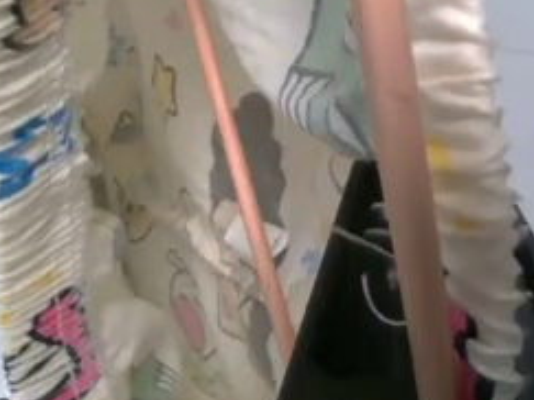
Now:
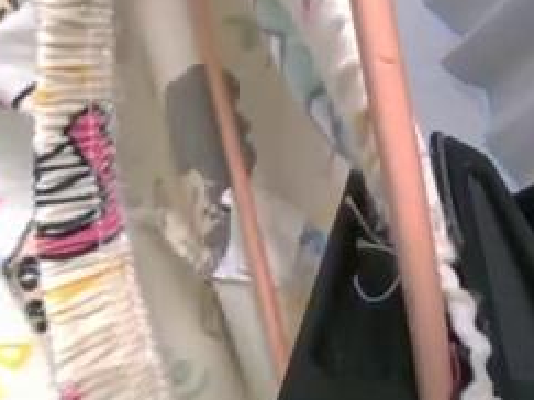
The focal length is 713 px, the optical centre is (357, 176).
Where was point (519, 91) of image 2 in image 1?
out of view
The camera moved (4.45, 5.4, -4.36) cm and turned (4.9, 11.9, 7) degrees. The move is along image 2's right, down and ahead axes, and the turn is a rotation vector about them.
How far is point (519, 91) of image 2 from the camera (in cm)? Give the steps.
Same point in image 1: out of view, so can't triangulate
Depth by eye ≈ 165.0 cm
